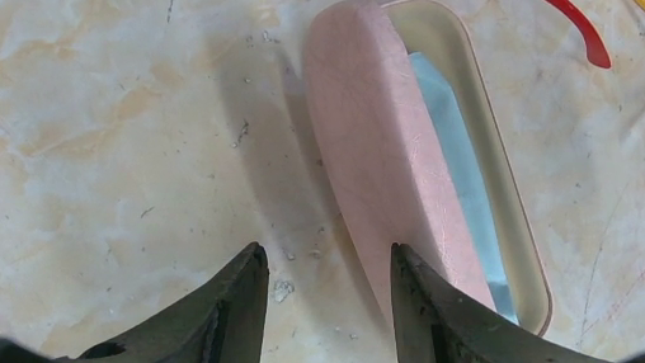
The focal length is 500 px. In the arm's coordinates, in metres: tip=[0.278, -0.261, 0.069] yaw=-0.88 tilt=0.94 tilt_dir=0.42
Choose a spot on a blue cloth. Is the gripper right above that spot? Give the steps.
Blue cloth: pixel (439, 98)
Going straight down, the gripper lands at: (284, 244)
Offset right in the picture ≈ 0.065 m
Offset up in the picture ≈ 0.062 m
Picture right, in the arm's axes = (cos(yaw), sin(yaw)) = (cos(-0.88), sin(-0.88)) = (0.637, -0.771)
Picture up, in the arm's axes = (-sin(yaw), cos(yaw)) = (0.771, 0.637)
Move = offset right × picture right + offset up × picture up = 0.065 × (0.637, -0.771) + 0.062 × (0.771, 0.637) = (0.089, -0.011) m
Target = tip + move = (0.278, -0.261) + (0.089, -0.011) = (0.367, -0.272) m
Distance to move = √(0.089² + (-0.011)²) = 0.090 m
Lined up (within 0.02 m)? 0.090 ≥ 0.02, so no
